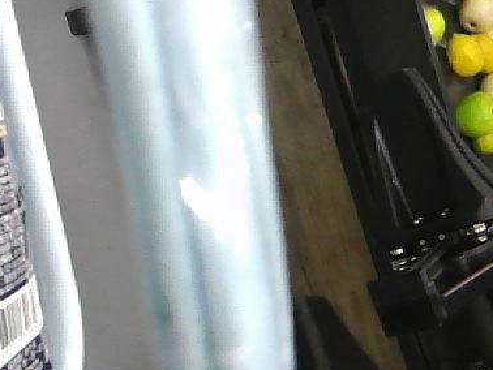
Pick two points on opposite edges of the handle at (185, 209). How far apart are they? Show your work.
True span ≈ 1.4 cm
Endpoints: (133, 216), (278, 197)
Span in pixels = √((278 - 133)² + (216 - 197)²) = 146 px
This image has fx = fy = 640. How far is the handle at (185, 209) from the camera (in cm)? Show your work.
Depth = focal length × true span / span in pixels = 640 × 1.4 / 146 = 6.1 cm
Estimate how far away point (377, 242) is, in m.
0.280
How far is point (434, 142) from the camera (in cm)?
27.6
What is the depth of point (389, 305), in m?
0.231
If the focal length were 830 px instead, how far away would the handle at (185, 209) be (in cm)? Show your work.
Depth = focal length × true span / span in pixels = 830 × 1.4 / 146 = 8.0 cm
